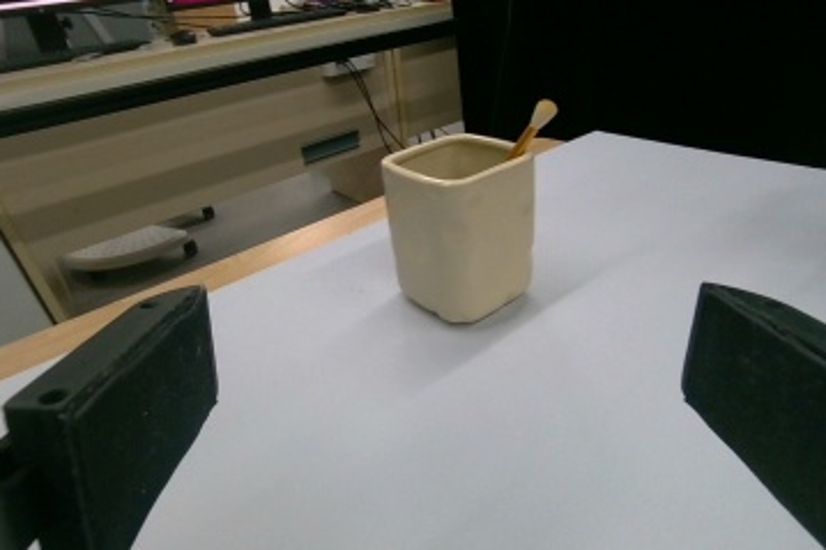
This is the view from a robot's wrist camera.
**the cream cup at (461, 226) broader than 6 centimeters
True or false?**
true

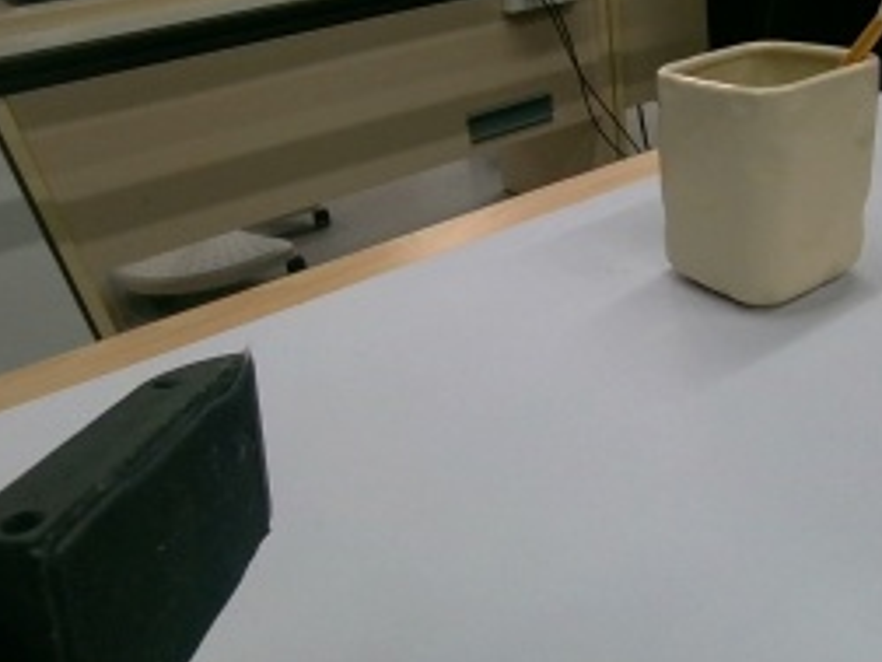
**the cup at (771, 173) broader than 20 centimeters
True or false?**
false

